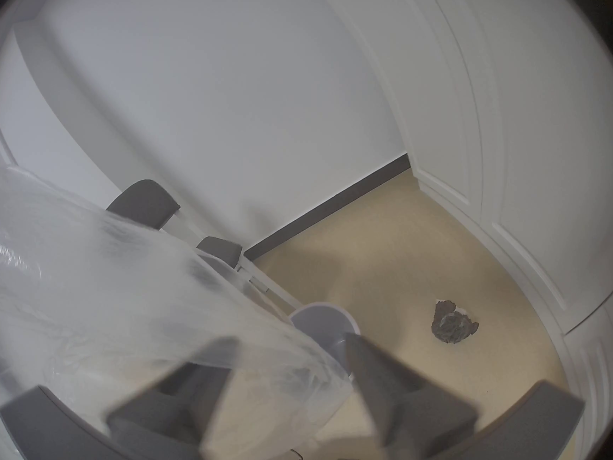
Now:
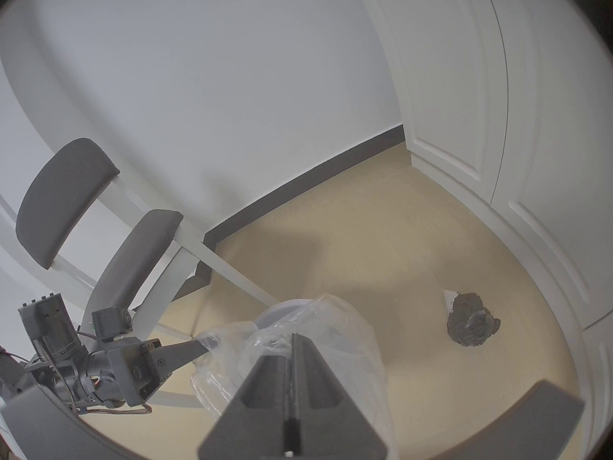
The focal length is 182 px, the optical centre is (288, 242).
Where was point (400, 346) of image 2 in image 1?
[398, 342]
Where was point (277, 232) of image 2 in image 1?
[305, 251]
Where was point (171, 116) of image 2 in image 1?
[215, 158]
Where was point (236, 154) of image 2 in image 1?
[270, 187]
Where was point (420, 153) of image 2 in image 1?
[424, 180]
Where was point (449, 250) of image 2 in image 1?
[445, 265]
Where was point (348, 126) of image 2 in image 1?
[362, 158]
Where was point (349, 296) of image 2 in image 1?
[361, 303]
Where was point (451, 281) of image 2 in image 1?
[443, 291]
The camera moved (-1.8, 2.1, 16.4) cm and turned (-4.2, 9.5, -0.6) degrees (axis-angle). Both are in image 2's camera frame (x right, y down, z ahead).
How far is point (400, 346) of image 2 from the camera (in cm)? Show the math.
Same point in image 1: (398, 342)
Lens distortion: too large to triangulate
Depth ≈ 34.5 cm
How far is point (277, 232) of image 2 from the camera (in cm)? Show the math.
Same point in image 1: (305, 251)
Lens distortion: small
Without the rotation = (305, 251) rotated by (4.2, -9.5, 0.6) degrees = (275, 238)
Shift in y = 238 − 232 = 6 px, too small to triangulate
Depth ≈ 82.2 cm
